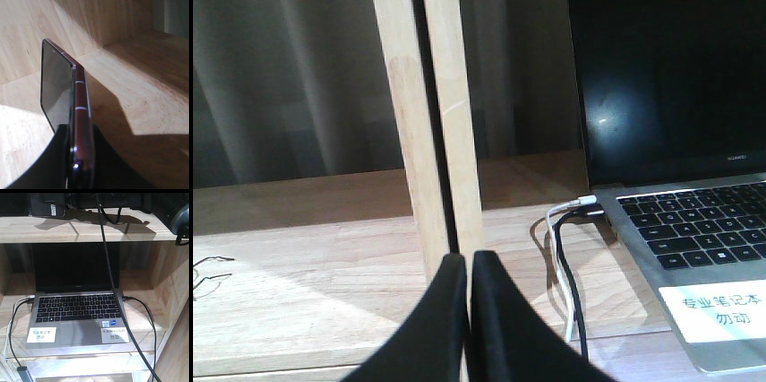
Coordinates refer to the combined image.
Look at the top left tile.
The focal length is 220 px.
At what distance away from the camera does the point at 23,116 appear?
28.4cm

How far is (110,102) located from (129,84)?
0.041 metres

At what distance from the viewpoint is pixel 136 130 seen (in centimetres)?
23.4

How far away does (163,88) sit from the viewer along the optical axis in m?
0.276

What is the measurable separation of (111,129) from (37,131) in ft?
0.281

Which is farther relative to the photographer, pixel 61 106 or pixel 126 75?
pixel 126 75

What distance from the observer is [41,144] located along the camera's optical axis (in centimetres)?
24.6

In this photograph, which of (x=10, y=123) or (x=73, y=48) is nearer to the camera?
(x=10, y=123)

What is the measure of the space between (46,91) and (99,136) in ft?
0.603

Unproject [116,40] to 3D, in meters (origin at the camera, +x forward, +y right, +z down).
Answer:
(0.403, 0.039, -0.096)

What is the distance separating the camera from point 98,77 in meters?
0.324

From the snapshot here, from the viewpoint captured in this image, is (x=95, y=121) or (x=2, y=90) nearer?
(x=95, y=121)

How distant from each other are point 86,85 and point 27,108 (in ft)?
0.552

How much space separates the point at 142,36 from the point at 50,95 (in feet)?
0.766

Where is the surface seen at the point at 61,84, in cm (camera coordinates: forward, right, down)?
(22.1, -3.3, -1.0)

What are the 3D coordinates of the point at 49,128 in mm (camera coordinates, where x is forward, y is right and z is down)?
(265, -53, 40)

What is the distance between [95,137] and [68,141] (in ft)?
0.038

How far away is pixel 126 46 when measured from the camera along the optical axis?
1.264ft

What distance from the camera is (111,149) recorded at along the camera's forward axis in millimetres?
91

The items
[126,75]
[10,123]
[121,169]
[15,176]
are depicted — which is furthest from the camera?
[126,75]

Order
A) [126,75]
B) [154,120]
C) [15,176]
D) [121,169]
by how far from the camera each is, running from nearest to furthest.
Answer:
[121,169]
[15,176]
[154,120]
[126,75]

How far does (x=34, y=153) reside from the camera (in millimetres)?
235

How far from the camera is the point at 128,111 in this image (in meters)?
0.256
